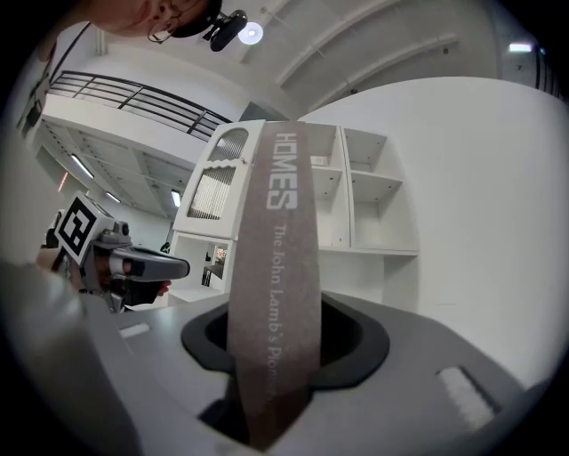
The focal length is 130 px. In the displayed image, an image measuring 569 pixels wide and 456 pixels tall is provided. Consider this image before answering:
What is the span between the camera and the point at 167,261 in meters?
0.135

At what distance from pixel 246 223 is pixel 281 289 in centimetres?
4.2

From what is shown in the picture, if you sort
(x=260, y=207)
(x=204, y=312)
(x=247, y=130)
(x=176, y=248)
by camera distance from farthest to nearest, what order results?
(x=247, y=130) > (x=176, y=248) > (x=260, y=207) > (x=204, y=312)

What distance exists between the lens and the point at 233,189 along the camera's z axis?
1.626 feet

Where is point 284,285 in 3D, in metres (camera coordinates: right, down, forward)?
(-0.001, 0.029, 0.063)

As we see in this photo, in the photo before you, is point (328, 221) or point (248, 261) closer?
point (248, 261)

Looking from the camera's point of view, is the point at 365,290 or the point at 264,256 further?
the point at 365,290

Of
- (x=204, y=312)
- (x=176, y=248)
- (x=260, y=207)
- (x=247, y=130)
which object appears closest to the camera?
(x=204, y=312)

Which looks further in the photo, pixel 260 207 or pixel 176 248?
pixel 176 248

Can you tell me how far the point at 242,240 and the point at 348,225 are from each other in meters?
0.434

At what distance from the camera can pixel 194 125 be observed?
1.826 metres

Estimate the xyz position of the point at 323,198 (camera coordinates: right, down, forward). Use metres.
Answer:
(0.207, -0.154, 0.727)

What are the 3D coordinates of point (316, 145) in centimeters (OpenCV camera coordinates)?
(18.1, -48.3, 73.2)

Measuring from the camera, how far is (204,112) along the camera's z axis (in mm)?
1882

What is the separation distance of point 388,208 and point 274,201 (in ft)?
2.377

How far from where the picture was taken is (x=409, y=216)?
0.440 metres

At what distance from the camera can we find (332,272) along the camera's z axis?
721 millimetres

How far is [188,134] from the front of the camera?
5.133 ft

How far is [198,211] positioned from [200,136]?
2.548 meters

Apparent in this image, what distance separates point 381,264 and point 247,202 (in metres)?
0.795

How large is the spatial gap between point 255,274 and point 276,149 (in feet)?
0.311

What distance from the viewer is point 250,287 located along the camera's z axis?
63 millimetres

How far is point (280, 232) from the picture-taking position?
75mm
